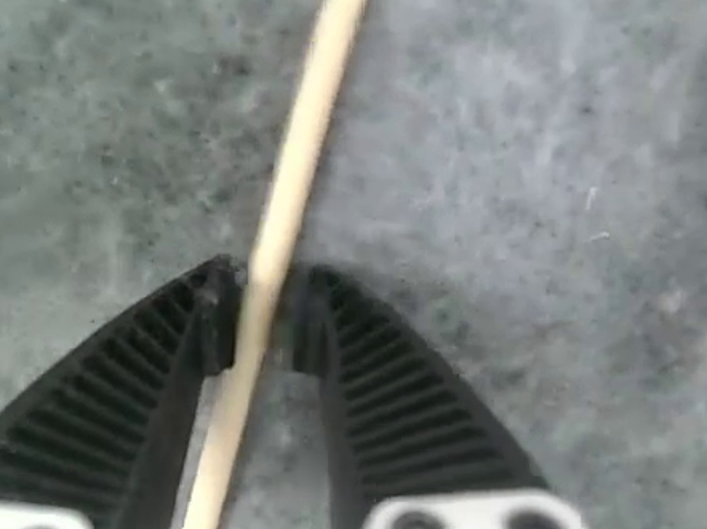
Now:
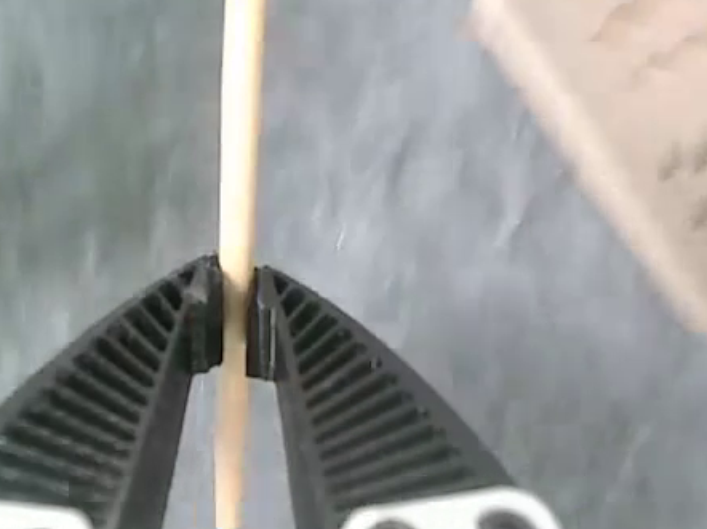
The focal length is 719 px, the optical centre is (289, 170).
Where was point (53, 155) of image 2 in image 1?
[29, 58]
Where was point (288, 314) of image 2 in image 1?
on the gripper
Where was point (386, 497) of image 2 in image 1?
on the gripper
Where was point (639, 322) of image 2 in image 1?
out of view
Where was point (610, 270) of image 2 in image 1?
out of view
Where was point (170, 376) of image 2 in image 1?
on the gripper
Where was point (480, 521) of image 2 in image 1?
on the gripper
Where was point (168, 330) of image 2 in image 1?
on the gripper
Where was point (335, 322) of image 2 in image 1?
on the gripper
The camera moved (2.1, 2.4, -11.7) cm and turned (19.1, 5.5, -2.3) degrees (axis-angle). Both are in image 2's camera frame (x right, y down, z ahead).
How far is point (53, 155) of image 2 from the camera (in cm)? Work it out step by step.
Same point in image 1: (29, 58)
Lens distortion: small
Corrected for the turn = (29, 58) rotated by (-19.1, -5.5, 2.3) degrees = (-53, 288)
Disparity in y = 288 − 155 = 133 px
Pixels from centre = 288 − 170 = 118 px
Depth = (focal length × move down − pixels from centre × move ahead) ÷ disparity = (719 × 2.4 − 118 × (-11.7)) ÷ 133 = (1725.6 − (-1380.6)) ÷ 133 = 3106.2 ÷ 133 = 23.4 cm
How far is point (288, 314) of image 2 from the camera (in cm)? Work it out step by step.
Same point in image 1: it moves with the camera, so can't triangulate
Estimated depth ≈ 12.0 cm
